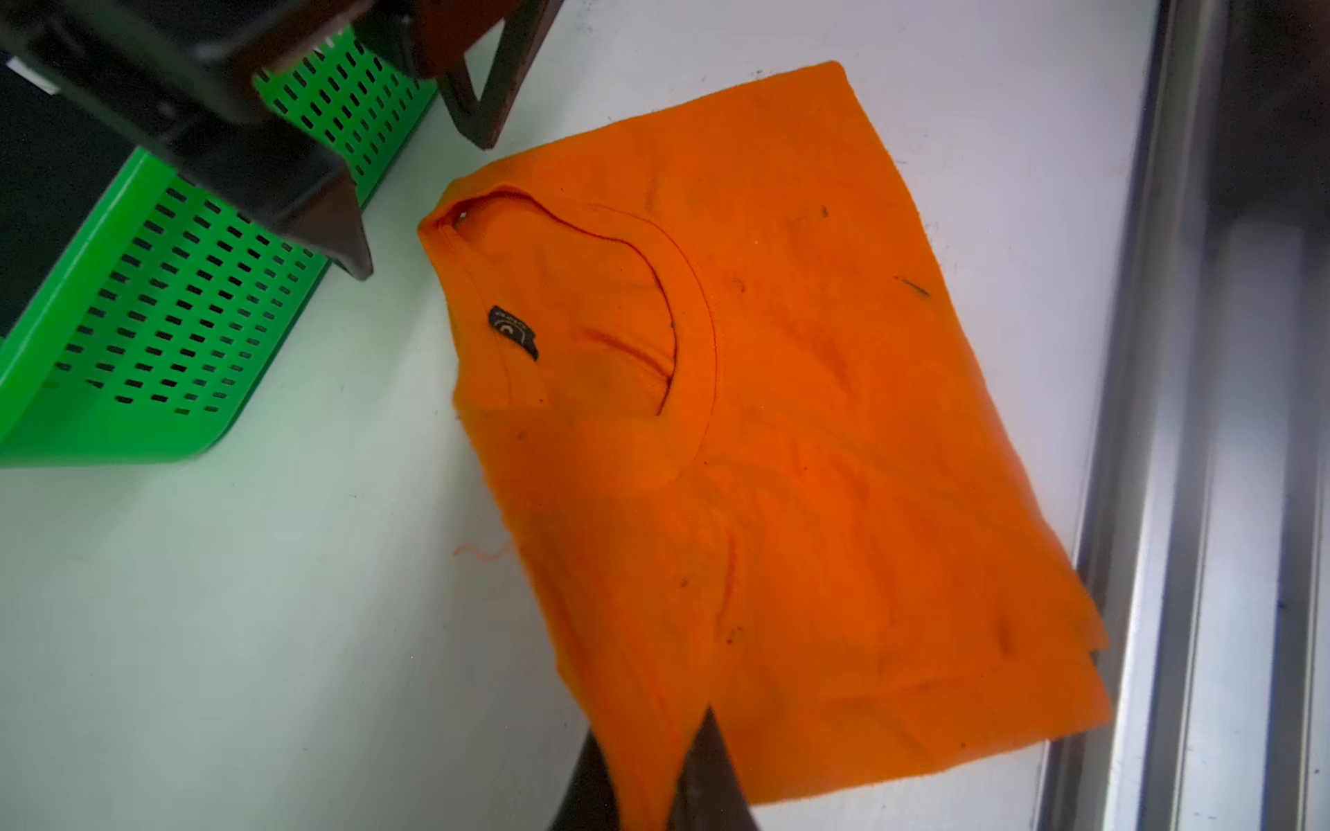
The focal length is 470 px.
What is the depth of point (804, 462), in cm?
17.2
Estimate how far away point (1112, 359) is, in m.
0.183
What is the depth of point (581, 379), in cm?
19.2
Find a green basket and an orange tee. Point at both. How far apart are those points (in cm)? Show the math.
Green basket: at (140, 344), depth: about 19.0 cm
Orange tee: at (792, 552), depth: about 16.4 cm
Difference across the image: about 26.8 cm
Depth difference = 19.0 - 16.4 = 2.6 cm
Distance = sqrt(difference across the image^2 + depth difference^2) = sqrt(26.8^2 + 2.6^2) = 26.9 cm
